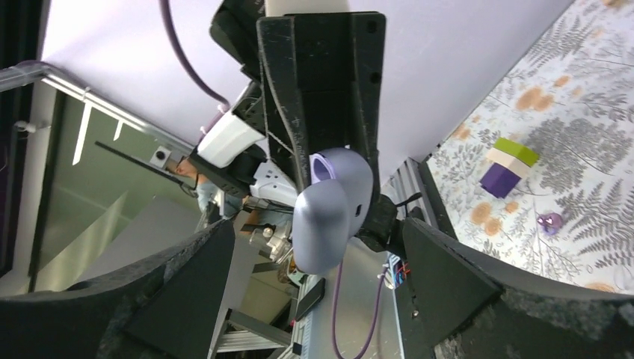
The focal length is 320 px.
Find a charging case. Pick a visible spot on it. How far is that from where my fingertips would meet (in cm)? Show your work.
Where the fingertips would meet: pixel (318, 223), depth ≈ 14.9 cm
Charging case: pixel (333, 201), depth ≈ 14.5 cm
Ahead = object depth − fingertip depth = 14.5 − 14.9 = -0.4 cm
Right of the fingertips ≈ 0.7 cm
Down from the fingertips ≈ -1.0 cm
Straight-line distance = √(ahead² + right² + down²) = √((-0.4)² + 0.7² + (-1.0)²) = 1.3 cm
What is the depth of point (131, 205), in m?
3.16
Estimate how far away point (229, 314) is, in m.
2.31
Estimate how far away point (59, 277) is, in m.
3.71
